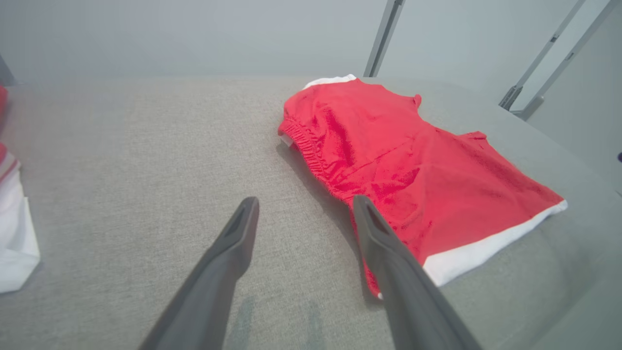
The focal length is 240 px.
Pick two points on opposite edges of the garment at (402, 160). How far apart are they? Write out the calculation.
Physical size ~ 30.8 cm
Opposite edges: (310, 83), (505, 246)
Apparent size = sqrt((505 - 310)**2 + (246 - 83)**2) = 254 px
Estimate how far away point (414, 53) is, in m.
0.861
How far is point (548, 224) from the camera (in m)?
0.285
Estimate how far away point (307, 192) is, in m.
0.231
